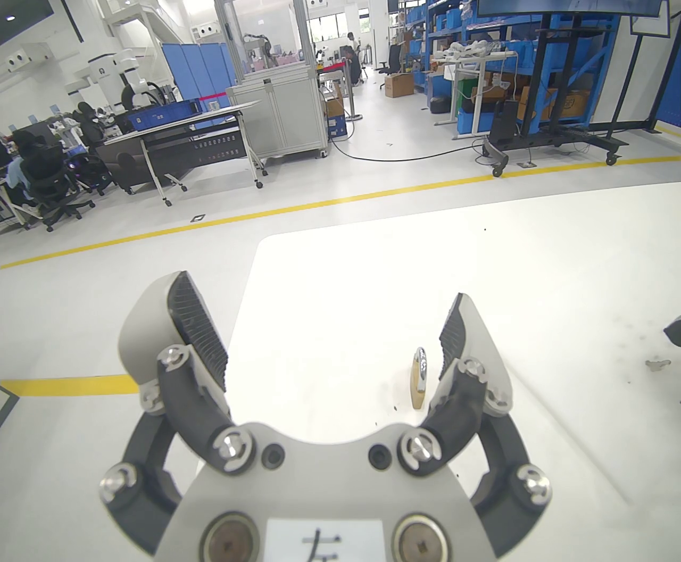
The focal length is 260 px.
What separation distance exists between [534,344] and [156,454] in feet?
1.162

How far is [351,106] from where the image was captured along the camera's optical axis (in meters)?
3.963

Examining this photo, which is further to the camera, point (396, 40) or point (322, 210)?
point (396, 40)

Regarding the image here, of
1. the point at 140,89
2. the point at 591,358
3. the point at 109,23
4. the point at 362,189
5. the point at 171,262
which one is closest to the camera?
the point at 591,358

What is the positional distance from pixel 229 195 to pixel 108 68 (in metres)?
1.889

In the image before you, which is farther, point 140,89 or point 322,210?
point 140,89

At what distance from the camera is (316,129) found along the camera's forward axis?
2.792 m

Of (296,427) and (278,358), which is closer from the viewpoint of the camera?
(296,427)

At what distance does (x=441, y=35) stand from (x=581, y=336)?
16.127 feet

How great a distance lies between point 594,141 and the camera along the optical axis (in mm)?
1878

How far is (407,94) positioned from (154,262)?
203.22 inches

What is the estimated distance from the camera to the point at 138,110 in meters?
2.282

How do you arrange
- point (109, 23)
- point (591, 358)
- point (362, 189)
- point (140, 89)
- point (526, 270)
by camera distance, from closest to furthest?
point (591, 358) < point (526, 270) < point (362, 189) < point (140, 89) < point (109, 23)

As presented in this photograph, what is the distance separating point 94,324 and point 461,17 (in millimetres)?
4979

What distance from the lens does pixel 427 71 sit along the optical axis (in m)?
3.951

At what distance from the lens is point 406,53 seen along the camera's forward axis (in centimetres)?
469.1

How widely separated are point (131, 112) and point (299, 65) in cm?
175.2

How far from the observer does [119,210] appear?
293.3 centimetres

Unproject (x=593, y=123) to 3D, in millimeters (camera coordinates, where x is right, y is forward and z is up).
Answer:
(2548, 2199, 1524)

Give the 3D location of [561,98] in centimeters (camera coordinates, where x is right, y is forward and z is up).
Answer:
(186.0, 185.7, 147.5)

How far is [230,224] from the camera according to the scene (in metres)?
2.148

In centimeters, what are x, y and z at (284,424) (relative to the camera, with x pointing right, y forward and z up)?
(-5.0, 27.1, -15.6)

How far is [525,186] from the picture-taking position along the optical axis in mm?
1803
